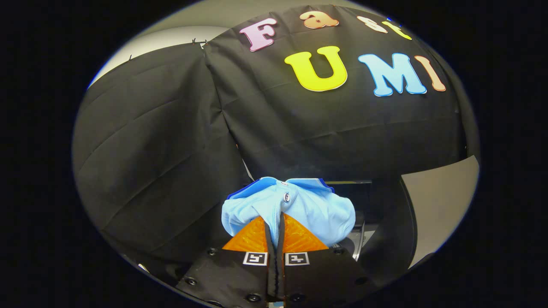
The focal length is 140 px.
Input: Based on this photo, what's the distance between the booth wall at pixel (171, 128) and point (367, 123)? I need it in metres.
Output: Roughly 1.058 m
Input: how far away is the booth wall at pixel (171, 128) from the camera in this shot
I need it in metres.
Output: Roughly 0.560 m
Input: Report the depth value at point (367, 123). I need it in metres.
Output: Roughly 0.647 m
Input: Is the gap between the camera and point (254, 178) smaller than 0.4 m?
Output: No
